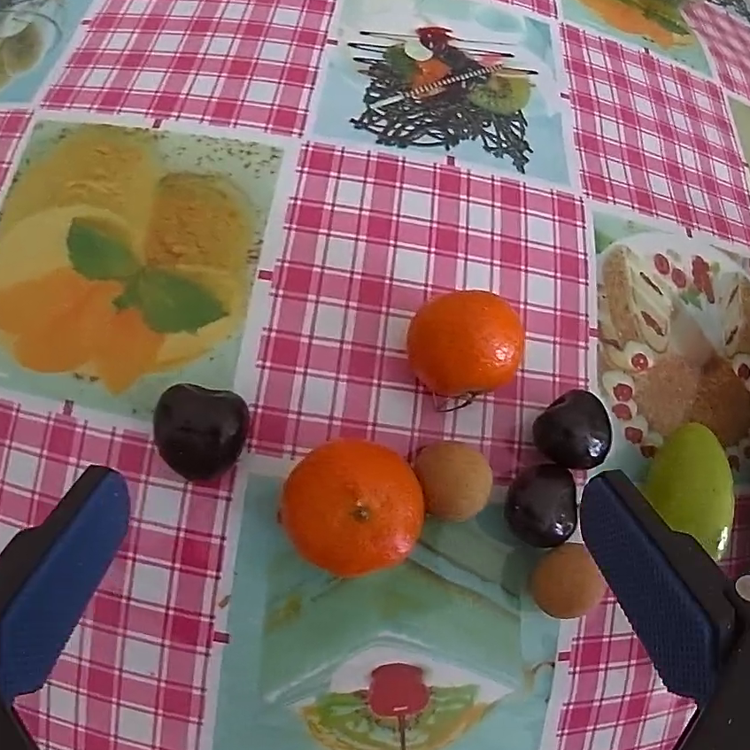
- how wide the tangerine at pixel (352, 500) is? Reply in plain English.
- My estimate is 0.038 m.
